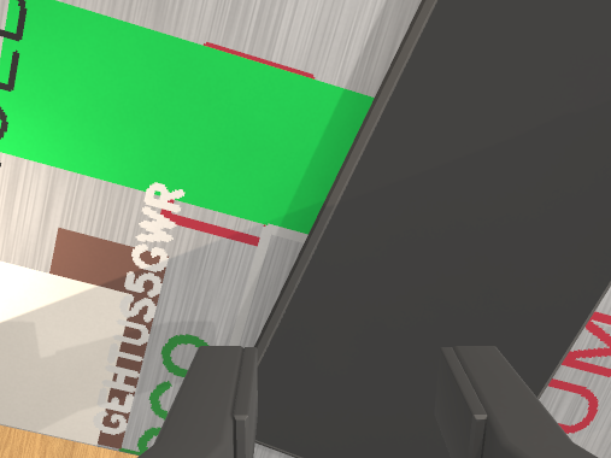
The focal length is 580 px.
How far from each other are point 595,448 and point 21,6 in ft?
0.606

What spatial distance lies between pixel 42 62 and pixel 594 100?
0.404 ft

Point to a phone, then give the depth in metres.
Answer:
[483,193], 0.133 metres

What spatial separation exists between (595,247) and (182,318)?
0.102 m

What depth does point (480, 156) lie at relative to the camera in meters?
0.131

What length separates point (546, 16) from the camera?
0.403 feet

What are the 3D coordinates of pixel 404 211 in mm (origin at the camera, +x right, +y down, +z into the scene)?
(23, -4, 134)

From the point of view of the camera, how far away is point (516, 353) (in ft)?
0.476

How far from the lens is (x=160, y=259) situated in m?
0.144

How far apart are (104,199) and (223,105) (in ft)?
0.120

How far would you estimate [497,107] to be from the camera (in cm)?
12.8

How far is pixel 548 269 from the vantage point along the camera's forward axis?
13.9 cm

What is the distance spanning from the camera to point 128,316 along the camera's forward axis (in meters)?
0.148

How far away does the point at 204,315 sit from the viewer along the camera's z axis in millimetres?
148

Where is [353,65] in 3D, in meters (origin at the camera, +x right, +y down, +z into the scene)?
(0.011, -0.037, 0.132)
